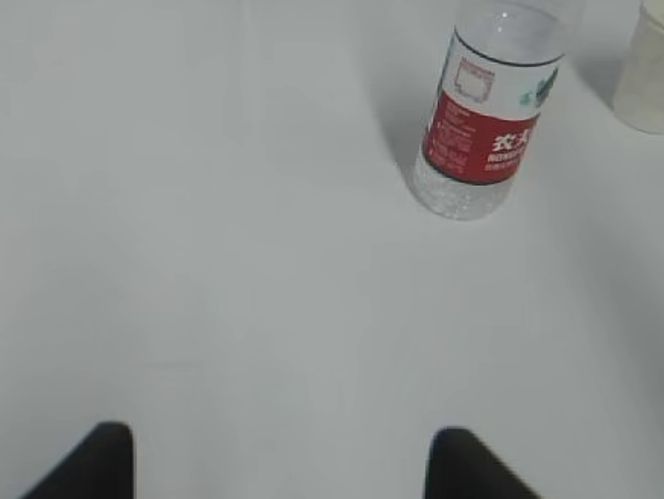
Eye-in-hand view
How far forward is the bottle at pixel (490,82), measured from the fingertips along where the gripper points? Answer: 13.2 inches
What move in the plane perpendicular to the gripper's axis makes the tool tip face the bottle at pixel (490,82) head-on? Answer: right 4.7 inches and up 0.6 inches
